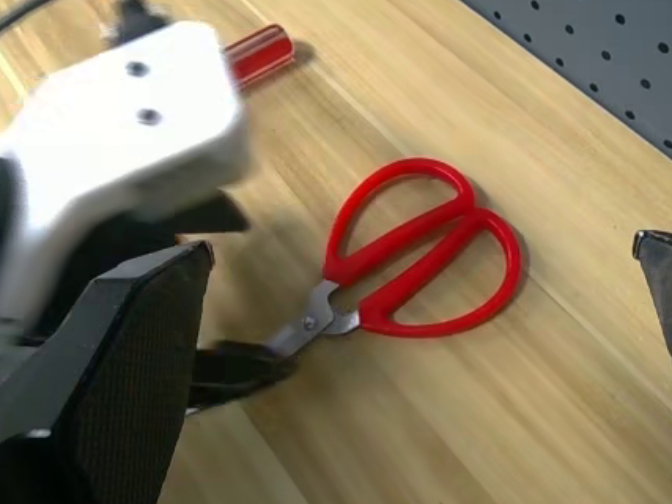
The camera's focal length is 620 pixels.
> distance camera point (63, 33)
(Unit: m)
Approximately 0.38 metres.
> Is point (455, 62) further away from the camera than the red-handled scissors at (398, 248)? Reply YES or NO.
YES
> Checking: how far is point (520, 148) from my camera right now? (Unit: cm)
I'd estimate 31 centimetres.
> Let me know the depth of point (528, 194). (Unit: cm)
It's roughly 30 centimetres from the lens.
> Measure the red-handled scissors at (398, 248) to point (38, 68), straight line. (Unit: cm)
Roughly 24 centimetres.
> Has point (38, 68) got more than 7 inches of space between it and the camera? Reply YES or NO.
YES
